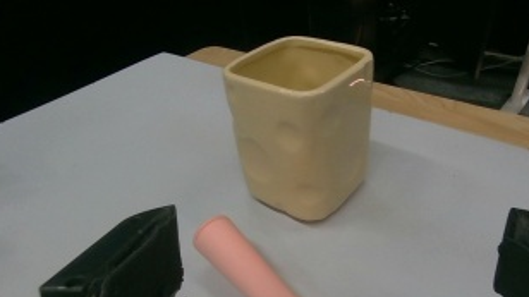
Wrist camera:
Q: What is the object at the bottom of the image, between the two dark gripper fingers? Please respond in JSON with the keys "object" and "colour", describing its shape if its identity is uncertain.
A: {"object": "cylindrical stick-like object", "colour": "pink"}
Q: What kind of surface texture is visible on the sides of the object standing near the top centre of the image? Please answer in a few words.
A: Smooth and glossy, with rounded dimples.
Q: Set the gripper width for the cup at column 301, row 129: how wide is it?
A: 3.9 inches or so.
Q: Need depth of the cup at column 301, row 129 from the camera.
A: Roughly 8.9 inches from the viewpoint.
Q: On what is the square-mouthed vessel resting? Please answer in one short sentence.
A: The square-mouthed vessel is resting on a light grey surface.
